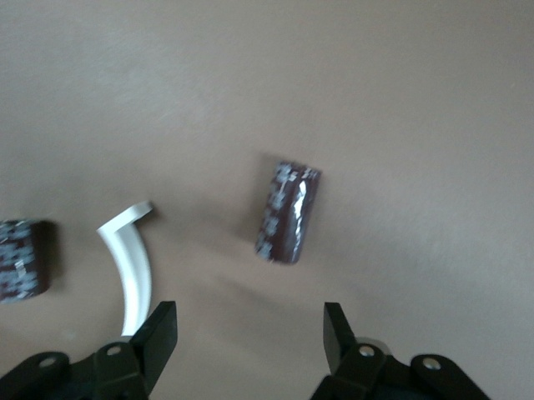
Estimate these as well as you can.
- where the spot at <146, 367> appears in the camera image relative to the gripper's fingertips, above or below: below
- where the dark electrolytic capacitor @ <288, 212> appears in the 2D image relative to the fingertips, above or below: above
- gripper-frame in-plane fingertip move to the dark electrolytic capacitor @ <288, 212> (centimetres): right: 2.2, then up: 5.4
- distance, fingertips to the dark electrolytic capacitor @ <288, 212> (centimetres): 6.8
